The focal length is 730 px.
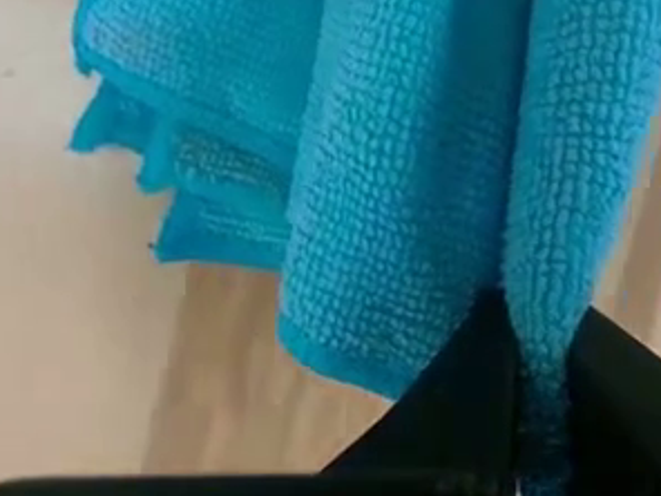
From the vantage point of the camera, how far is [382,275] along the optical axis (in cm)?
9.8

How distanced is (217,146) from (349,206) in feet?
0.119

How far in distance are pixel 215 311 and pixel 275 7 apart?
2.45 inches

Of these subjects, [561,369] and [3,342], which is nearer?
[561,369]

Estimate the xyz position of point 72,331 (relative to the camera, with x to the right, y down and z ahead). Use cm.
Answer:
(-4.9, 1.6, 15.1)

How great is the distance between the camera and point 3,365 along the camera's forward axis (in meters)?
0.153

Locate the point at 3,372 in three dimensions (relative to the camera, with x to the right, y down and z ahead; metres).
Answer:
(-0.062, 0.023, 0.154)

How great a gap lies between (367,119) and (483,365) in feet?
0.118

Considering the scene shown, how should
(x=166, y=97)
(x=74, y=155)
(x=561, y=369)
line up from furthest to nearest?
(x=74, y=155), (x=166, y=97), (x=561, y=369)

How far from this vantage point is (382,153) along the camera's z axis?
3.75 inches

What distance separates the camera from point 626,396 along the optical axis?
2.70 inches

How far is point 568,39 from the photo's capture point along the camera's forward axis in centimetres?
8.4

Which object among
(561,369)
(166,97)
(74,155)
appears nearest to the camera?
(561,369)

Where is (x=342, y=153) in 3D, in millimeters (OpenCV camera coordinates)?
(2, -13, 97)

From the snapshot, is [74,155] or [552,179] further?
[74,155]

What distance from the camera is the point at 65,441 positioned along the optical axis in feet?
0.517

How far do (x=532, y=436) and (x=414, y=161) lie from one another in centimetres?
3.8

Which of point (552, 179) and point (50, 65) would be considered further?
point (50, 65)

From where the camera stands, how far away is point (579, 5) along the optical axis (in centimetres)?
8.3

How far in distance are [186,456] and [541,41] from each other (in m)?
0.113

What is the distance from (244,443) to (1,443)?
0.153 ft

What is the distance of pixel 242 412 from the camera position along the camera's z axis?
0.156 meters

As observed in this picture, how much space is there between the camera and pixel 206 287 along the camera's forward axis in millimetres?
149
